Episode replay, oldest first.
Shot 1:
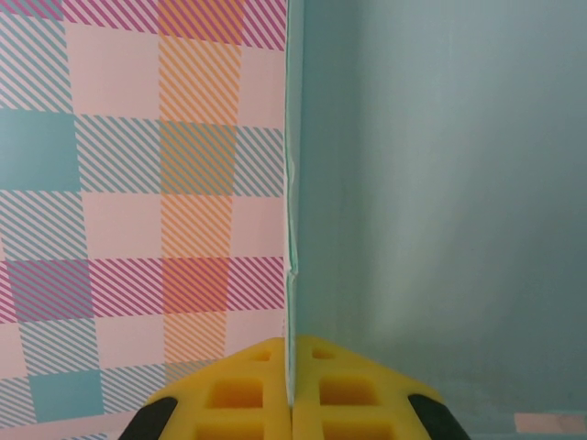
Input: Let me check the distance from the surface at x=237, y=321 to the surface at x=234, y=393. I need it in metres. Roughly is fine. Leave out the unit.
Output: 0.48
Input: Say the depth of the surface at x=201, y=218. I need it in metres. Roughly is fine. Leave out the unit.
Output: 0.46
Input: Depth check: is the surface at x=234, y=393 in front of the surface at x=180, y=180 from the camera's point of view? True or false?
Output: true
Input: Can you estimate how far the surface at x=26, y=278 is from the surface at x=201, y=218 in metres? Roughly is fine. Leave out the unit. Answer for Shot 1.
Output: 0.22
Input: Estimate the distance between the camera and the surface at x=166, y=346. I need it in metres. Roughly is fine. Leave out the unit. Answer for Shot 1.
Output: 0.52
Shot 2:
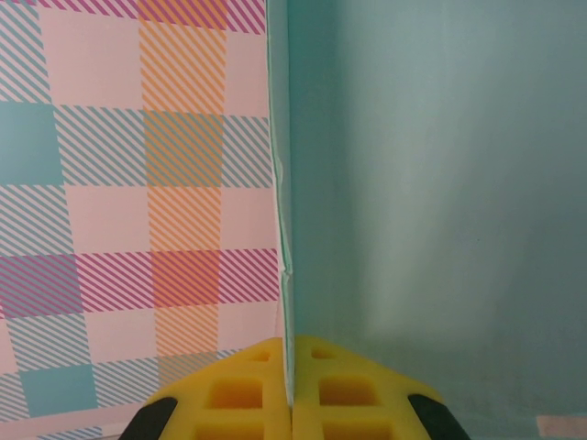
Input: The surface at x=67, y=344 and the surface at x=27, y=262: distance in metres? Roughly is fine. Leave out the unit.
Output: 0.13
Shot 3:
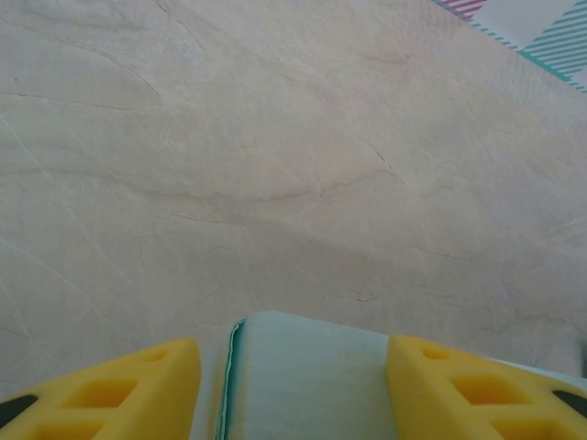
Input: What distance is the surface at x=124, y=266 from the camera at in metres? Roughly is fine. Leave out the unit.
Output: 0.18
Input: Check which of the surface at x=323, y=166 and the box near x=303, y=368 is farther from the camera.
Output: surface at x=323, y=166
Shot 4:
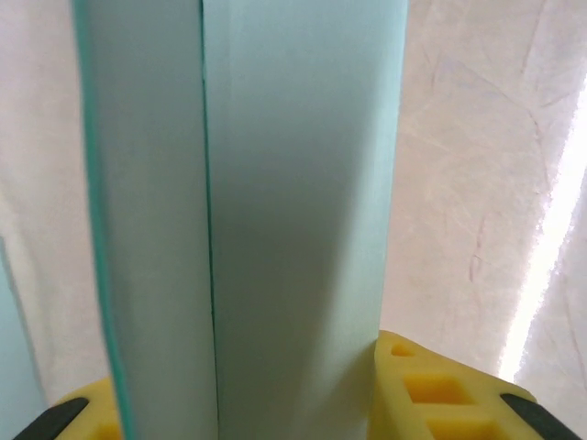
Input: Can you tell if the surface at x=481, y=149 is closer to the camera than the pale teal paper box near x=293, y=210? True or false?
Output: false
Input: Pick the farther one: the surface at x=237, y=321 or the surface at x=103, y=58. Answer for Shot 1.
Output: surface at x=237, y=321
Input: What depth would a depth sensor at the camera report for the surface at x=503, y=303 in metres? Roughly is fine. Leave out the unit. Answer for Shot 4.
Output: 0.18
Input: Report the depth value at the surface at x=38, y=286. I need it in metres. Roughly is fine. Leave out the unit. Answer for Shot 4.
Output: 0.26
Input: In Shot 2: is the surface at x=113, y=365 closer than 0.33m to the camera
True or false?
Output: false
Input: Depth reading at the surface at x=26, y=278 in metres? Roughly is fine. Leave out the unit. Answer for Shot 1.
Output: 0.43
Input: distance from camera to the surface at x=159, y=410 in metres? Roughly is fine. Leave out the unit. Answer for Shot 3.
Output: 0.07
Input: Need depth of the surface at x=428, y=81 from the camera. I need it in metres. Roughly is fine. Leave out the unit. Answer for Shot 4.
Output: 0.18
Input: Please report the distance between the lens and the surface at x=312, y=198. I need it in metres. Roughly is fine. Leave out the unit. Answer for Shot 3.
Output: 0.24
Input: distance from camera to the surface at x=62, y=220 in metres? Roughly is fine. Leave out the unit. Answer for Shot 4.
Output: 0.25
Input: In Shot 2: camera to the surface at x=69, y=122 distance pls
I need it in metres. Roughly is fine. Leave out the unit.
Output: 0.38
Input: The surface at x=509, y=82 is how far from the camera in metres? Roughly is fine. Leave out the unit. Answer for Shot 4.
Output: 0.17
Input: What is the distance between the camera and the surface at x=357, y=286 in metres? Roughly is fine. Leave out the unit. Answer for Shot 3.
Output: 0.22
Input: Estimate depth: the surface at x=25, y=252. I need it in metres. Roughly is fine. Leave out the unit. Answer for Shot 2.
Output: 0.42
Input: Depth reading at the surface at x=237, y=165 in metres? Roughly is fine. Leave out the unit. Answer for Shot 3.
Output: 0.22
